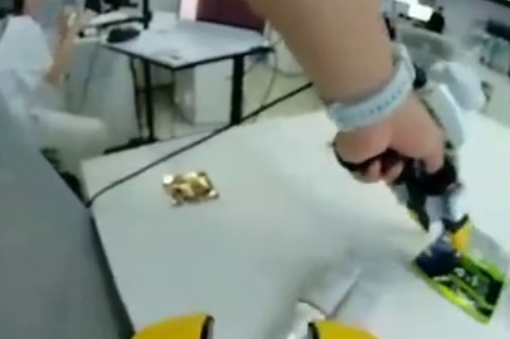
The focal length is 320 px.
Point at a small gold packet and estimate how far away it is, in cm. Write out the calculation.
Location: (187, 188)
Opposite edges: (167, 191), (213, 185)
Apparent span = sqrt((213 - 167)^2 + (191 - 185)^2) = 46 px
Actual span ≈ 6.2 cm
Depth = focal length * actual span / apparent span = 320 * 6.2 / 46 = 43.1 cm
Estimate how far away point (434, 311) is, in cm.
26.2
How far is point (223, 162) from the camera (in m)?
0.48
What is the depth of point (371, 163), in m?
0.27
